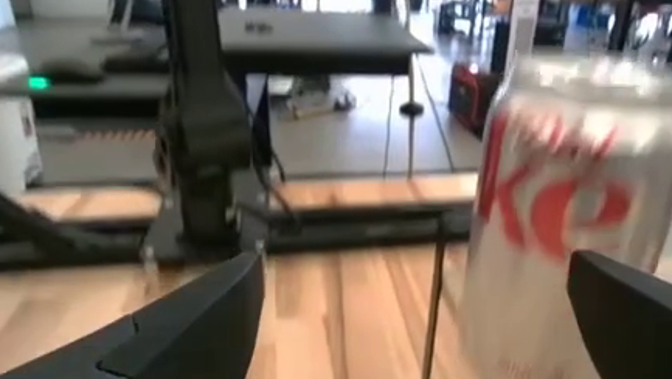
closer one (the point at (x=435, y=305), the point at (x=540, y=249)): The point at (x=540, y=249)
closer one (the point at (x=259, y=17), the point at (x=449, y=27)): The point at (x=259, y=17)
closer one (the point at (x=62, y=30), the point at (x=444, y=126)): The point at (x=444, y=126)
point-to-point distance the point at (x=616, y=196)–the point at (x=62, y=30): 5.636 m
